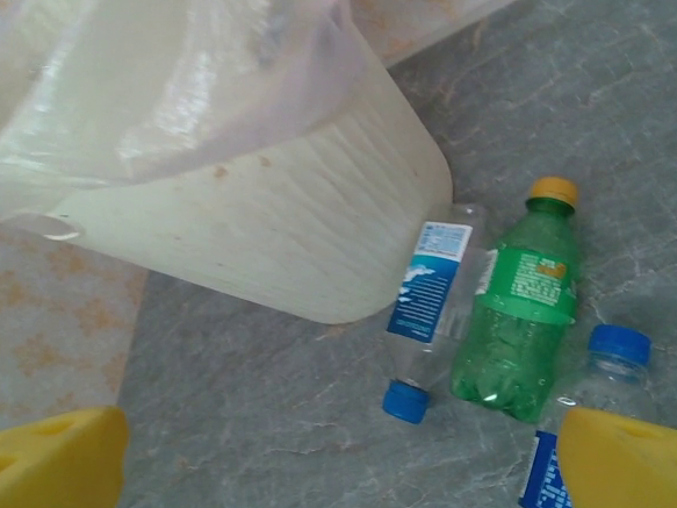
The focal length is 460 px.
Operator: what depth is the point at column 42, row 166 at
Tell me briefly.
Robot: Estimated at 19 centimetres.
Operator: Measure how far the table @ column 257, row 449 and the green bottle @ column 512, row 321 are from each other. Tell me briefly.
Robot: roughly 28 centimetres
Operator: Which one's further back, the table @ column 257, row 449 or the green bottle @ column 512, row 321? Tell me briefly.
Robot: the table
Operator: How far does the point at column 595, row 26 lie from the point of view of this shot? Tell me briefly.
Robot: Close to 38 centimetres.
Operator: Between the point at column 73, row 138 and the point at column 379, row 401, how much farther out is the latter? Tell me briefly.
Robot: It's 19 centimetres deeper.
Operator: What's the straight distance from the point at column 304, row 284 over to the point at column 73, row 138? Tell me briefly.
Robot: About 19 centimetres apart.
